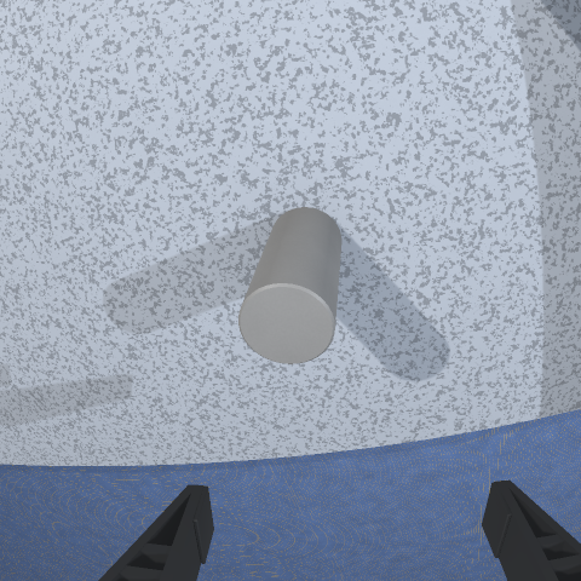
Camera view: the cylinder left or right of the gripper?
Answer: left
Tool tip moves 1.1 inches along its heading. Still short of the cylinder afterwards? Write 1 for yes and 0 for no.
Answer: 1
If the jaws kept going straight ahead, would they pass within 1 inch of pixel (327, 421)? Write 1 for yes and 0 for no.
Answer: 0
